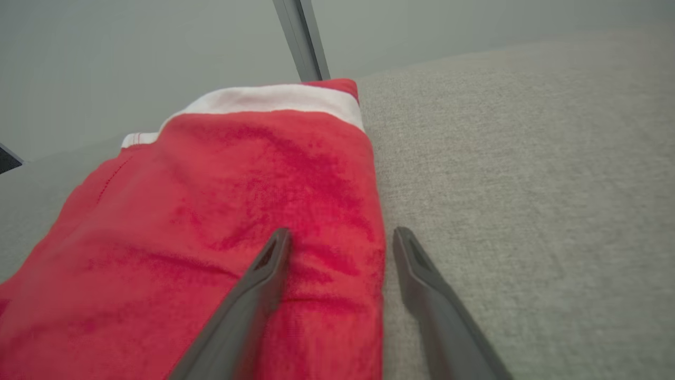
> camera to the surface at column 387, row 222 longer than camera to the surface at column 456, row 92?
no
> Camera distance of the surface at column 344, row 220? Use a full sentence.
Seen from the camera, the surface at column 344, row 220 lies at a depth of 3.8 inches.
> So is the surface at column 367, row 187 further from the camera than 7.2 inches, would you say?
no
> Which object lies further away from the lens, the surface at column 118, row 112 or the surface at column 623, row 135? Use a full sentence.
When the surface at column 118, row 112 and the surface at column 623, row 135 are compared by camera distance, the farther is the surface at column 118, row 112.
